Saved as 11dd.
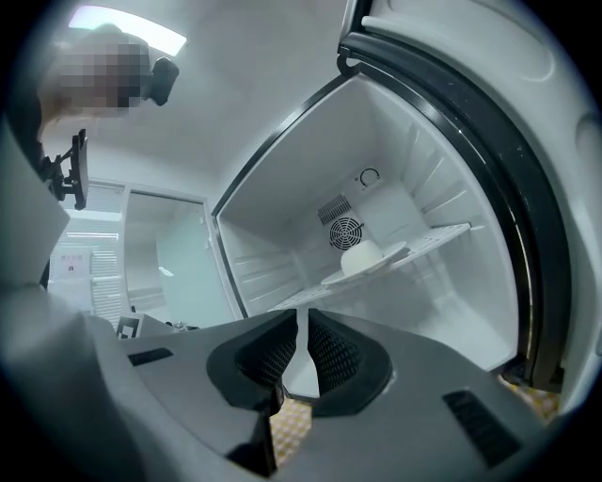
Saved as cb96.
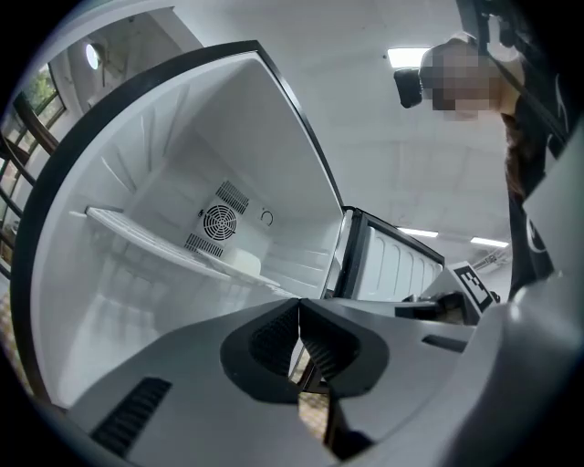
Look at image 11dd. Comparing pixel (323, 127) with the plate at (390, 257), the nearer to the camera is the plate at (390, 257).
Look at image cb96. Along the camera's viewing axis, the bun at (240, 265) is 19.4 centimetres out.
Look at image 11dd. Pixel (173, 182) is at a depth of 128.3 centimetres.
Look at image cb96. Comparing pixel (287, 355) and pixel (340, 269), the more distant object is pixel (340, 269).
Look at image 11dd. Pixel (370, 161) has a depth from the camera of 29.5 centimetres.
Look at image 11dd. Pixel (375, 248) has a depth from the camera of 20.3 centimetres.
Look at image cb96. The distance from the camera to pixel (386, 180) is 261.2 centimetres.
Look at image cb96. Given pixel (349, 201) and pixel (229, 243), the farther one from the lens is pixel (349, 201).
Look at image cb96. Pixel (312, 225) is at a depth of 37.5 centimetres.
